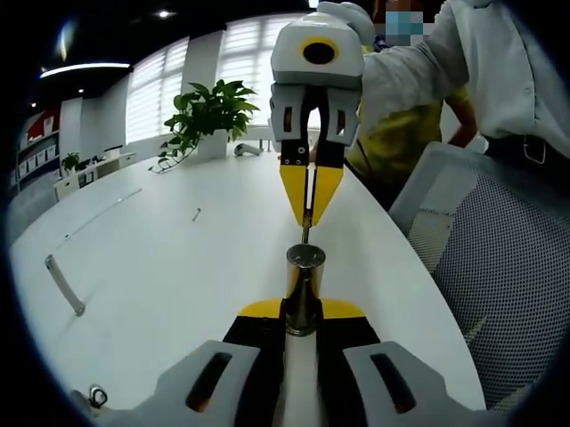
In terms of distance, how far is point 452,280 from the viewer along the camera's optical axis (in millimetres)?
162

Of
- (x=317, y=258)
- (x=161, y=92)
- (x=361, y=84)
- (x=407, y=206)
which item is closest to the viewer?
(x=317, y=258)

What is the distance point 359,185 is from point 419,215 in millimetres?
220

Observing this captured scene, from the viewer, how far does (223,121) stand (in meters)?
0.64

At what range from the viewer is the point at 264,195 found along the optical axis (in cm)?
34.6

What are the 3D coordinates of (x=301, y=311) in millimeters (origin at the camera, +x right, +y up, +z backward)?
(2, -57, -102)

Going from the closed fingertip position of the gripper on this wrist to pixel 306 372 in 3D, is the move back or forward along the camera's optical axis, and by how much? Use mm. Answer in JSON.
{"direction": "back", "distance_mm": 31}

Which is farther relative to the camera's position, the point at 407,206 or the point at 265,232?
the point at 407,206

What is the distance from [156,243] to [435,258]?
1.182 feet

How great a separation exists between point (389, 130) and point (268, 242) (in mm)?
536

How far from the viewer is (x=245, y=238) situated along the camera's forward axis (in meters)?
0.21

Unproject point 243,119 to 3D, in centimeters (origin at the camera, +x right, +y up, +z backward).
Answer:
(-23.8, 42.2, -71.4)

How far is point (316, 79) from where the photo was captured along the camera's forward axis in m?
0.13

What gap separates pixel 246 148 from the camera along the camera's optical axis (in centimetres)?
80.0

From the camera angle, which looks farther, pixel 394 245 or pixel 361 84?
pixel 394 245

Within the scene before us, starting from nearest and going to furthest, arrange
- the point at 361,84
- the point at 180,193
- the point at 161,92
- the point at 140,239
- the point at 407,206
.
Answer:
the point at 361,84 → the point at 140,239 → the point at 407,206 → the point at 180,193 → the point at 161,92

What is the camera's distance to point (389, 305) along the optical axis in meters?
0.13

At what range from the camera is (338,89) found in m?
0.14

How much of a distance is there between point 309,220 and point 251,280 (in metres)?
0.07

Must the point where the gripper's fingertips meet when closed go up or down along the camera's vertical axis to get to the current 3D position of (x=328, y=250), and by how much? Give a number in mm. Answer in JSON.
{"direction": "up", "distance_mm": 22}

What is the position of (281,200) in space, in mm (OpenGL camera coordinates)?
(-29, 28, -327)

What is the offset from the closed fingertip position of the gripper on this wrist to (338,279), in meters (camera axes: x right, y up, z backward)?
(0.033, 0.001, -0.046)

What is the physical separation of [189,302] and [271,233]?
13.0cm

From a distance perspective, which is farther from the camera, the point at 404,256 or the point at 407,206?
the point at 407,206

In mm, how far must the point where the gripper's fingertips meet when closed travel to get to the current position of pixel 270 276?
55

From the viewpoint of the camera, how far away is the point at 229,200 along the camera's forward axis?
31.5 centimetres
